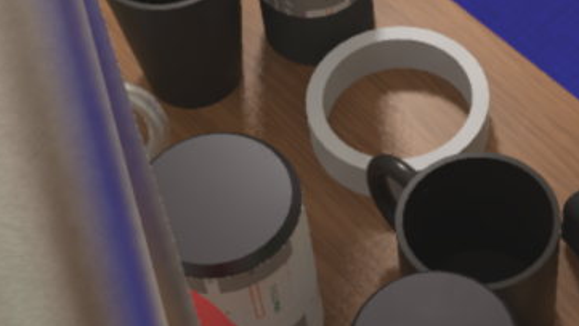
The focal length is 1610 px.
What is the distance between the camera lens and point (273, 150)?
2.282 ft

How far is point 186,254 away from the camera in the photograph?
668 millimetres

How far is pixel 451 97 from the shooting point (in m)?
0.84

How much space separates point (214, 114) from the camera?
84.7 centimetres

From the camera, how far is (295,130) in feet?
2.74

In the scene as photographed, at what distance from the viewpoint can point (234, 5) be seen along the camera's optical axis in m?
0.80

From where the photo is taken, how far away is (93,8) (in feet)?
1.16

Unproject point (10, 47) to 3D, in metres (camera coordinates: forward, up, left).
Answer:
(0.243, 0.017, 0.041)

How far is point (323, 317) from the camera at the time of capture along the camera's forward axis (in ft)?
2.50

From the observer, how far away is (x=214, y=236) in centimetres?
67.1
